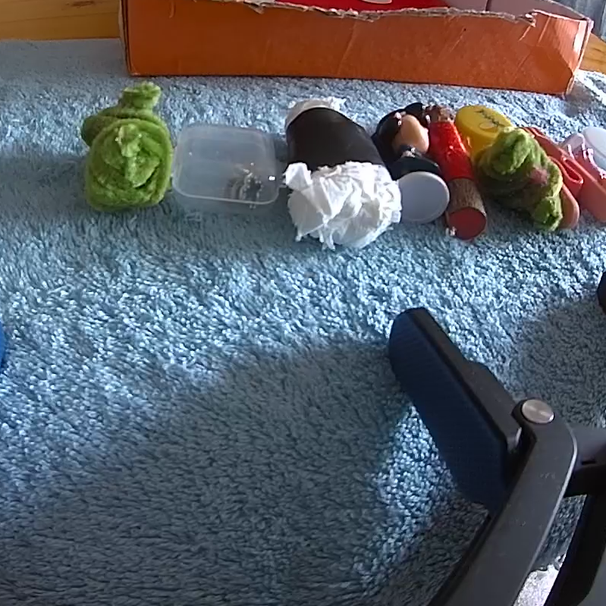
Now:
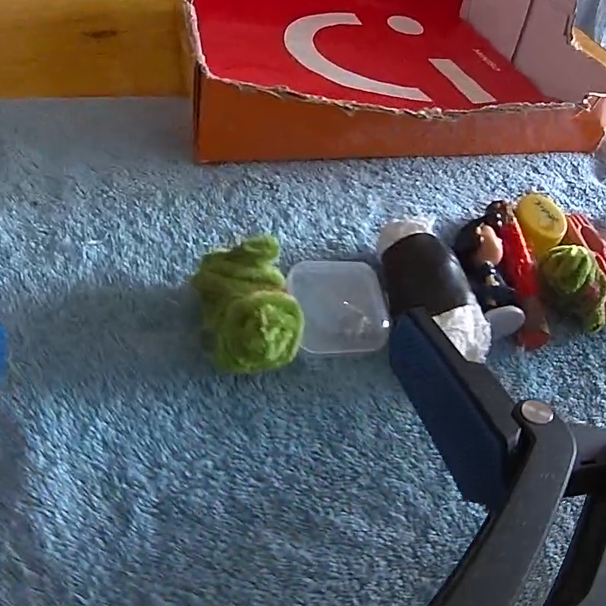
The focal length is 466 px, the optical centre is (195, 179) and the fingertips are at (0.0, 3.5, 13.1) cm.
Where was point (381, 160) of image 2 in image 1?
[314, 79]
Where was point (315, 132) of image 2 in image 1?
[236, 40]
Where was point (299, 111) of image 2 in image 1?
[214, 13]
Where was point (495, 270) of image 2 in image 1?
[417, 152]
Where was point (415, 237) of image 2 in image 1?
[317, 110]
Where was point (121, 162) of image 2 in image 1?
[64, 77]
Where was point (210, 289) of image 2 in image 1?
[89, 128]
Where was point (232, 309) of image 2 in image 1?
[99, 135]
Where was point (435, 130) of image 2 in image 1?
[359, 38]
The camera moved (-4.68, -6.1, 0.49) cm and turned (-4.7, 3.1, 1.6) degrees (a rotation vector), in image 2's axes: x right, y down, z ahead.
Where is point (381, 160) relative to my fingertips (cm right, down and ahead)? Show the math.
Match in image 1: (314, 79)
Lens distortion: small
Without the rotation = (314, 79) rotated by (4.7, -3.1, -1.6) degrees = (286, 37)
Parallax in y = 37 - 160 = -123 px
Pixels from centre = 37 - 179 = -142 px
Depth = (focal length * move down - pixels from centre * move ahead) / parallax = (466 * (-6.1) - (-142) * 0.49) / (-123) = (-2842.6 - (-69.58)) / (-123) = -2773.02 / (-123) = 22.5 cm
Right of the camera: about 9.5 cm
Down from the camera: about -1.0 cm
Offset = (right, down, depth) - fingertips = (9.5, -1.0, 22.5) - (0.0, 3.5, 13.1) = (9.5, -4.5, 9.4) cm
Would closing now pinch that exact spot? no
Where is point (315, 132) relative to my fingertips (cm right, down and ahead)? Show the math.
Match in image 1: (236, 40)
Lens distortion: small
Without the rotation = (236, 40) rotated by (4.7, -3.1, -1.6) degrees = (207, -3)
Parallax in y = -3 - 132 = -135 px
Pixels from centre = -3 - 179 = -182 px
Depth = (focal length * move down - pixels from centre * move ahead) / parallax = (466 * (-6.1) - (-182) * 0.49) / (-135) = (-2842.6 - (-89.18)) / (-135) = -2753.42 / (-135) = 20.4 cm
Right of the camera: about 5.4 cm
Down from the camera: about -2.1 cm
Offset = (right, down, depth) - fingertips = (5.4, -2.1, 20.4) - (0.0, 3.5, 13.1) = (5.4, -5.6, 7.3) cm
Would closing now pinch that exact spot? no
